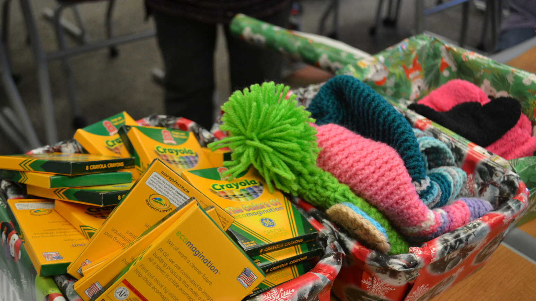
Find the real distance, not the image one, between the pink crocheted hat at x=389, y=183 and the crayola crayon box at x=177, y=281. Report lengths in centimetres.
20.9 cm
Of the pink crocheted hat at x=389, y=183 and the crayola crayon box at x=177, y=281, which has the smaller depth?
The crayola crayon box
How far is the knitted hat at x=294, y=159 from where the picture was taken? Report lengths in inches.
22.6 in
